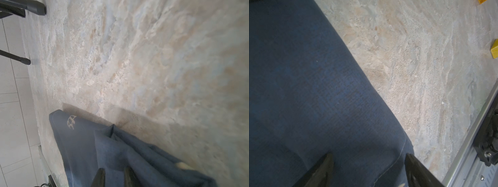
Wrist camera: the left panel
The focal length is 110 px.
How far must the jaws travel forward to reach the level of the pillowcase near (79, 149)? Round it.
7 centimeters ahead.

does the gripper need to shift left to line up with the pillowcase near (79, 149)
Yes or no?
Yes

